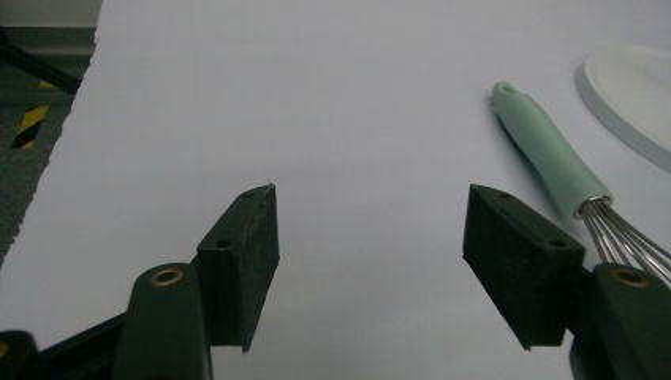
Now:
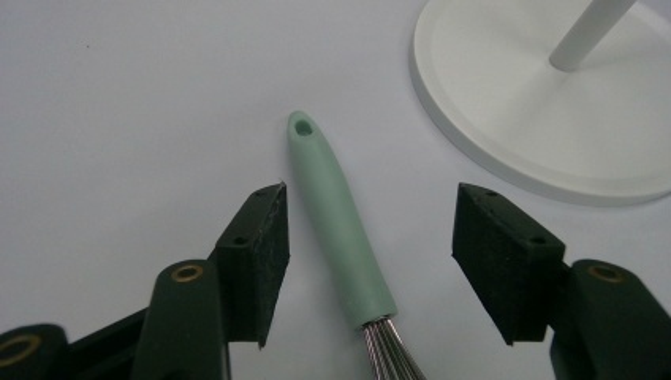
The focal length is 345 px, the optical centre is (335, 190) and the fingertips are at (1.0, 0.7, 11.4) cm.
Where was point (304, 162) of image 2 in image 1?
[516, 108]
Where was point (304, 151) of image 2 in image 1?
[514, 102]
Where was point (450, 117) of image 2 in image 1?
[620, 116]
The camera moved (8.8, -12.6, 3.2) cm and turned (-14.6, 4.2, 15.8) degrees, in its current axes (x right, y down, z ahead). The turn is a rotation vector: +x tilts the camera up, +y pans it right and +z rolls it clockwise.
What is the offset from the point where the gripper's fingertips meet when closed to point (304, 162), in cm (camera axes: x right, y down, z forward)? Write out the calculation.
Match in image 1: (516, 108)
Lens distortion: small
With the camera's turn undone = (516, 108) rotated by (14.6, -4.2, -15.8) degrees = (460, -36)
Parallax in y = -36 − 162 = -198 px
Pixels from centre = -36 − 190 = -226 px
Depth = (focal length × move down − pixels from centre × move ahead) ÷ parallax = (345 × (-12.6) − (-226) × 3.2) ÷ (-198) = (-4347 − (-723.2)) ÷ (-198) = -3623.8 ÷ (-198) = 18.3 cm
Right of the camera = (x − centre x) × depth ÷ focal length = (304 − 335) × 18.3 ÷ 345 = -1.6 cm
Down from the camera = (y − centre y) × depth ÷ focal length = (162 − 190) × 18.3 ÷ 345 = -1.5 cm
From the fingertips = (right, down, depth) − fingertips = (-1.6, -1.5, 18.3) − (1.0, 0.7, 11.4) = (-2.6, -2.2, 6.9) cm
Would the fingertips close on that exact spot? no
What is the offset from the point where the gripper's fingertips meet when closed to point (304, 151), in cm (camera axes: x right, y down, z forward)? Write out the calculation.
Match in image 1: (514, 102)
Lens distortion: small
With the camera's turn undone = (514, 102) rotated by (14.6, -4.2, -15.8) degrees = (457, -43)
Parallax in y = -43 − 151 = -194 px
Pixels from centre = -43 − 190 = -233 px
Depth = (focal length × move down − pixels from centre × move ahead) ÷ parallax = (345 × (-12.6) − (-233) × 3.2) ÷ (-194) = (-4347 − (-745.6)) ÷ (-194) = -3601.4 ÷ (-194) = 18.6 cm
Right of the camera = (x − centre x) × depth ÷ focal length = (304 − 335) × 18.6 ÷ 345 = -1.7 cm
Down from the camera = (y − centre y) × depth ÷ focal length = (151 − 190) × 18.6 ÷ 345 = -2.1 cm
From the fingertips = (right, down, depth) − fingertips = (-1.7, -2.1, 18.6) − (1.0, 0.7, 11.4) = (-2.7, -2.8, 7.2) cm
Would the fingertips close on that exact spot? no
